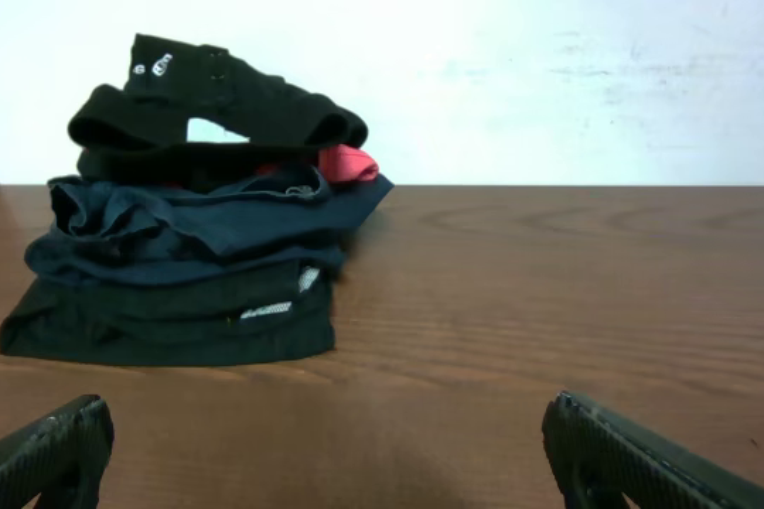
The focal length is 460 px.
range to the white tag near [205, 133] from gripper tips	30.0 cm.
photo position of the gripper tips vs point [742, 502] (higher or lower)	Higher.
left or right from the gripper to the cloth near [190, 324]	Left.
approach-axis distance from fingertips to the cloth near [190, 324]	22.3 cm.
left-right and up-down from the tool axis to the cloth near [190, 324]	Left 10.8 cm, then down 13.1 cm.
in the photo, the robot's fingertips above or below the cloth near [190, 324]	Below.
